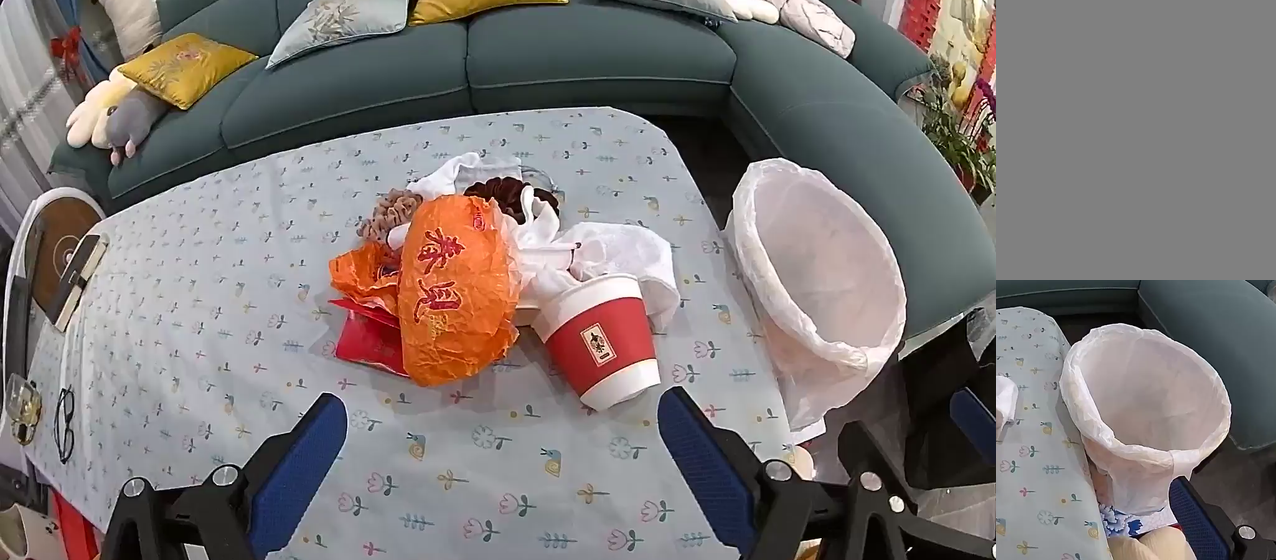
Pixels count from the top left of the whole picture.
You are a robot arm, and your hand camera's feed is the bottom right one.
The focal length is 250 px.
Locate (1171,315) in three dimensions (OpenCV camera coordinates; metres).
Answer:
(0.127, -0.326, 0.745)

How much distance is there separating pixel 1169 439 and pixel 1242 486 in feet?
1.72

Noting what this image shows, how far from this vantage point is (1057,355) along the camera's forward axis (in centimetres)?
38.1

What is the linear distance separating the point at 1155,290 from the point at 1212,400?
60.4 cm

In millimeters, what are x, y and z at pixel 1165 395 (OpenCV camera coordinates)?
(60, -48, 493)

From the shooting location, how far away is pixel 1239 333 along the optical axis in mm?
650

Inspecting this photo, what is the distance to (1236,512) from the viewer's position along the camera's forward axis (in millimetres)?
787

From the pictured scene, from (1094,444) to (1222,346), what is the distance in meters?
0.49

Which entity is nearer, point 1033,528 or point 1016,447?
point 1033,528

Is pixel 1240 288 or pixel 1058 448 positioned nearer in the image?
pixel 1058 448

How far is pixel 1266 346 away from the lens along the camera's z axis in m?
0.65

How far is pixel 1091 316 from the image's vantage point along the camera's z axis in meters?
1.22

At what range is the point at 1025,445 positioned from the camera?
0.898 feet

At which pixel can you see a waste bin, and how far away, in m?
(1148, 399), 0.514 m

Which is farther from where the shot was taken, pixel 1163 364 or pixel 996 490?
pixel 1163 364

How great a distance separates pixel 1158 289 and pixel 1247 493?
0.80 m

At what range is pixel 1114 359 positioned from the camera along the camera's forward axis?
429 mm

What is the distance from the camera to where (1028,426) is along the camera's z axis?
0.950ft
